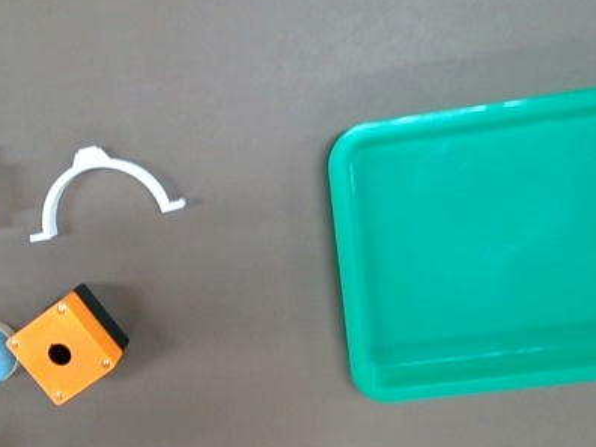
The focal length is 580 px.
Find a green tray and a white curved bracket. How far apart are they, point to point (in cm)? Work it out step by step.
Green tray: at (521, 240), depth: about 53.9 cm
White curved bracket: at (91, 158), depth: about 53.6 cm
Gap in the image plane: about 40.6 cm
Depth gap = 53.9 - 53.6 = 0.3 cm
Straight-line distance = sqrt(gap in the image plane^2 + depth gap^2) = sqrt(40.6^2 + 0.3^2) = 40.6 cm
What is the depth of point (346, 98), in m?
0.52
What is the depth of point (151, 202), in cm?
55.8
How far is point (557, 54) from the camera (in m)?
0.50
